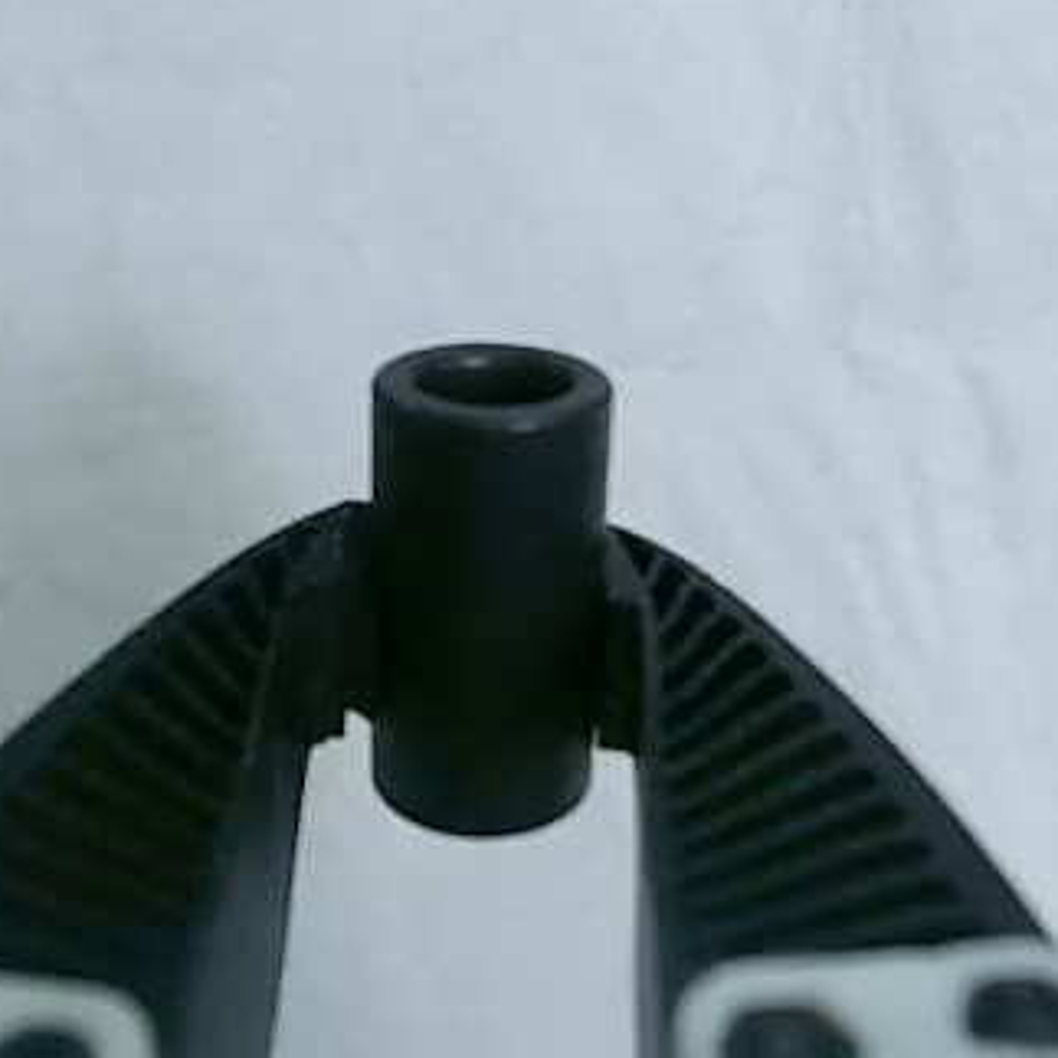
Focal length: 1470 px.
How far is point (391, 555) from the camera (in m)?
0.13
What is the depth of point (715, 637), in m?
0.12
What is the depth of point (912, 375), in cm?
20.2
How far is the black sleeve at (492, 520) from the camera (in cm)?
13.2
